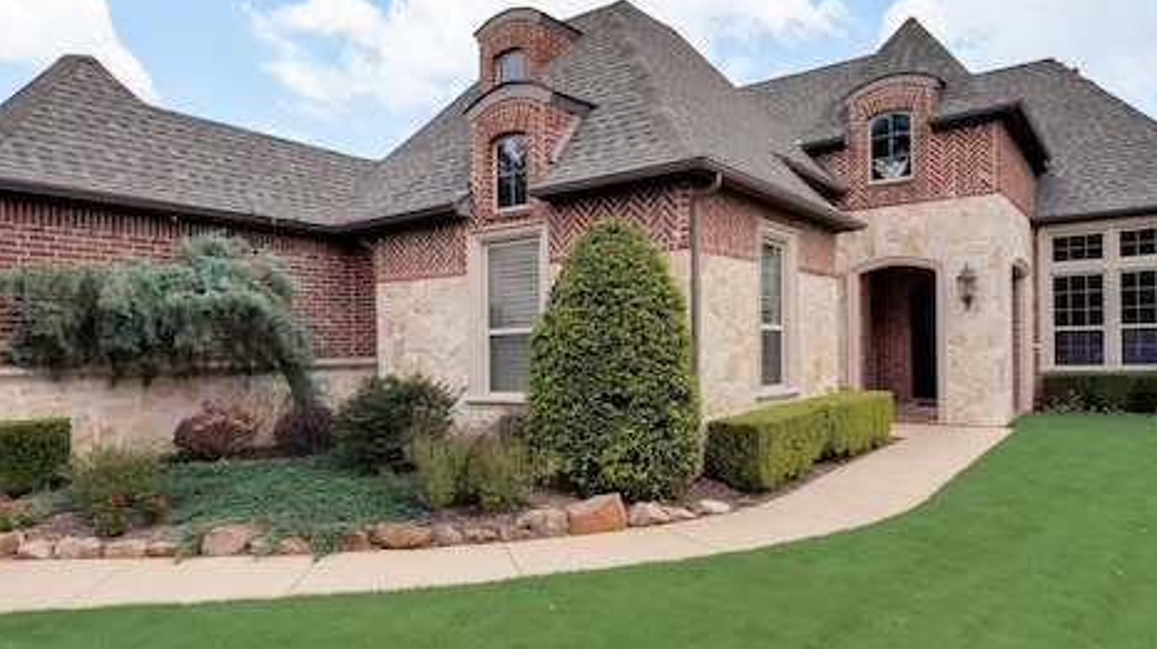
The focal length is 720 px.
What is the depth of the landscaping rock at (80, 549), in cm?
580.9
